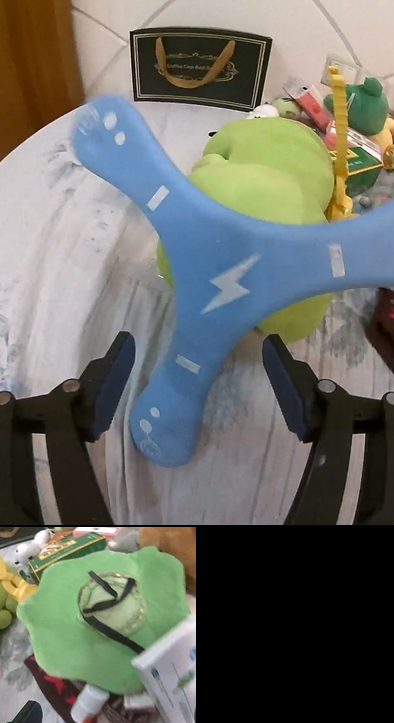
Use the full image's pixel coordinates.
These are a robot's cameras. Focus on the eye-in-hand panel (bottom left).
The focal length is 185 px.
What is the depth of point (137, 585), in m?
0.21
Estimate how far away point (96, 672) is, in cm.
16.2
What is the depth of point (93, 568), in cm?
21.5
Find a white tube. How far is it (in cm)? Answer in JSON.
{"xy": [89, 704], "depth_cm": 16.2}
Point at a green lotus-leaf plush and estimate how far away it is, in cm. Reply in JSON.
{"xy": [104, 617], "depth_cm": 18.6}
